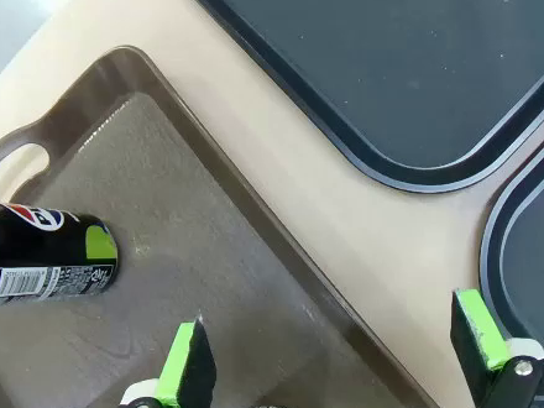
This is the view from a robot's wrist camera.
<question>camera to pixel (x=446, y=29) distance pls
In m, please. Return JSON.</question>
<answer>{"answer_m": 0.233}</answer>
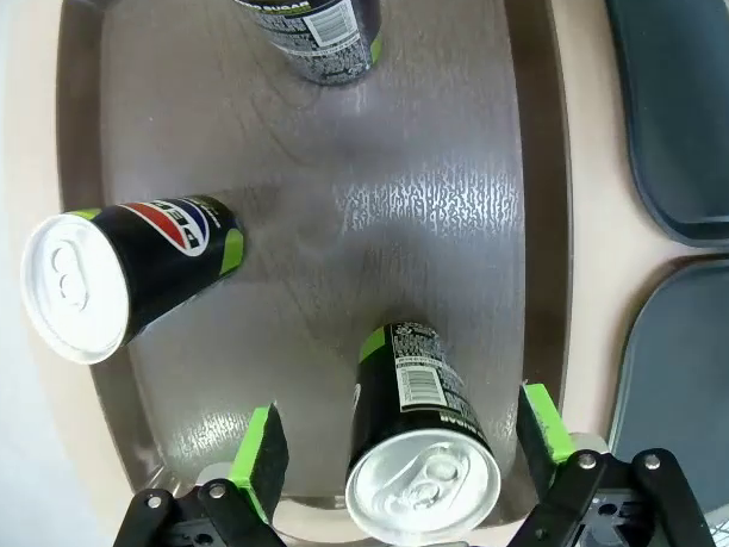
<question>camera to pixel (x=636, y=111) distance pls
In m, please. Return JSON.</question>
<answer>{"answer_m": 0.208}</answer>
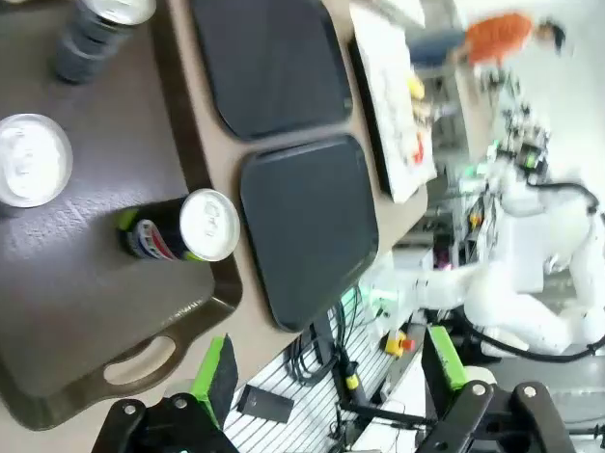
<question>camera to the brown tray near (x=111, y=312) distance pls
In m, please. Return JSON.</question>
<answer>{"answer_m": 0.288}</answer>
